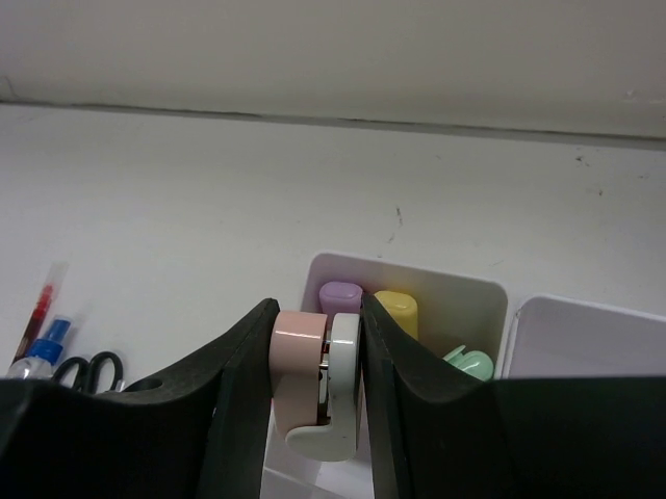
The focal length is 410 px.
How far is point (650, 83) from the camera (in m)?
0.36
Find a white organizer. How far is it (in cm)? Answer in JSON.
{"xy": [458, 301], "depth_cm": 19.0}
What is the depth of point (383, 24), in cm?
39.7
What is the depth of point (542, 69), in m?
0.38
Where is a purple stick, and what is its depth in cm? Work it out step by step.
Pixel: (340, 296)
Opposite edges: (321, 308), (361, 289)
Size in the image = √((361 - 321)² + (308 - 289)²) = 44 px
Physical size ≈ 2.3 cm
Depth = focal length × physical size / size in the image = 410 × 2.3 / 44 = 21.4 cm
